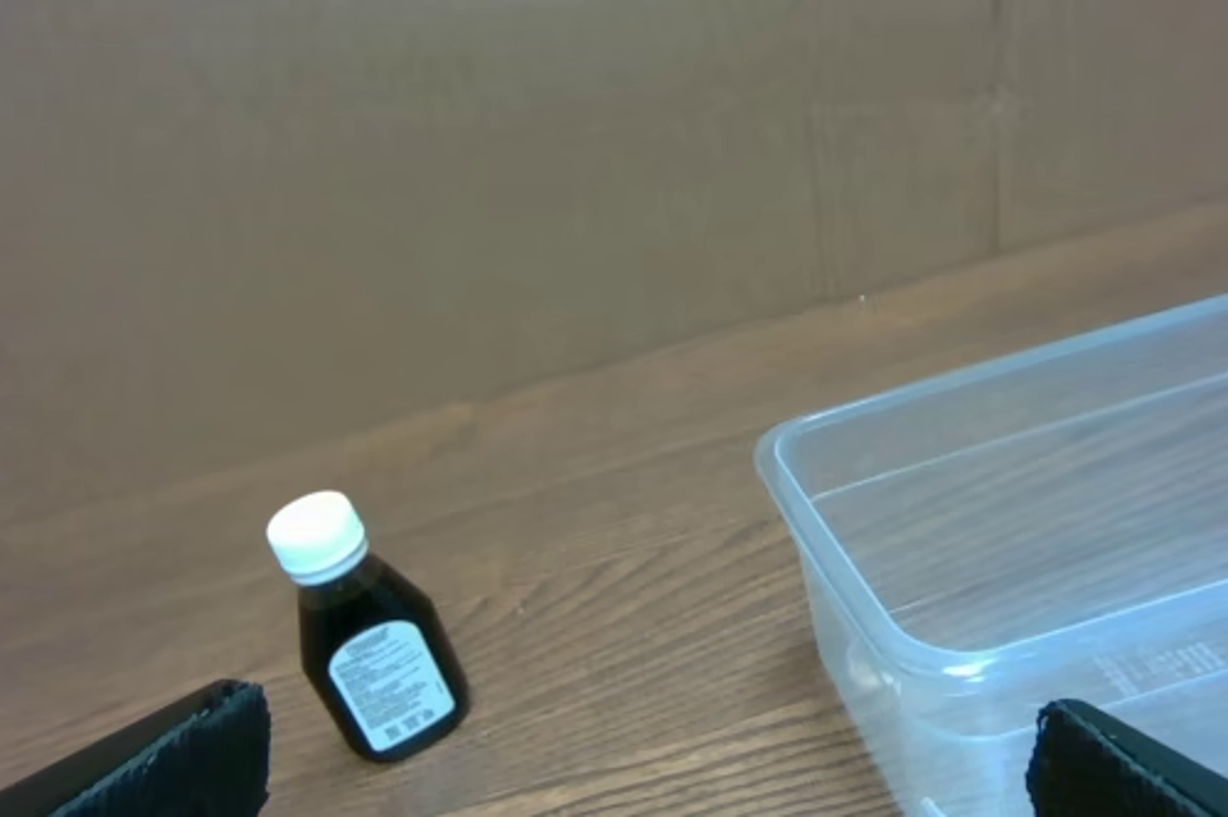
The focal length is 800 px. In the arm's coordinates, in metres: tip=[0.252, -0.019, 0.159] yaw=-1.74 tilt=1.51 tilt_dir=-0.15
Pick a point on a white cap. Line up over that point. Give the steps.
White cap: pixel (313, 530)
Where the gripper would land: below the image
Error right in the image ≈ -0.132 m
Error up in the image ≈ 0.158 m
Image right, in the arm's axes = (cos(yaw), sin(yaw)) = (cos(-1.74), sin(-1.74)) = (-0.168, -0.986)
Image up, in the arm's axes = (-sin(yaw), cos(yaw)) = (0.986, -0.168)
Move = error right * image right + error up * image up = -0.132 * (-0.168, -0.986) + 0.158 * (0.986, -0.168) = (0.178, 0.104) m
Target = tip + move = (0.252, -0.019) + (0.178, 0.104) = (0.430, 0.085) m
Length of the move = sqrt(0.178^2 + 0.104^2) = 0.206 m
Lined up before the move (within 0.02 m)? 0.206 >= 0.02, so no
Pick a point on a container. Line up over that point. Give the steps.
Container: pixel (1113, 520)
Where the gripper would land: below the image
Error right in the image ≈ 0.174 m
Error up in the image ≈ 0.221 m
Image right, in the arm's axes = (cos(yaw), sin(yaw)) = (cos(-1.74), sin(-1.74)) = (-0.168, -0.986)
Image up, in the arm's axes = (-sin(yaw), cos(yaw)) = (0.986, -0.168)
Move = error right * image right + error up * image up = 0.174 * (-0.168, -0.986) + 0.221 * (0.986, -0.168) = (0.189, -0.209) m
Target = tip + move = (0.252, -0.019) + (0.189, -0.209) = (0.441, -0.228) m
Length of the move = sqrt(0.189^2 + (-0.209)^2) = 0.282 m
Lined up before the move (within 0.02 m)? 0.282 >= 0.02, so no
